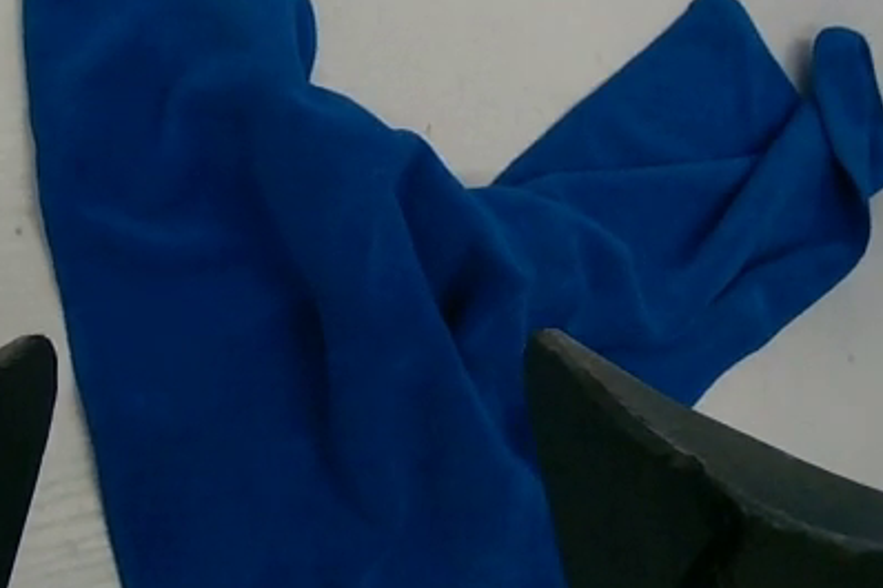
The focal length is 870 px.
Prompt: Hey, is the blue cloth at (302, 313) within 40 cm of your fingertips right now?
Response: Yes

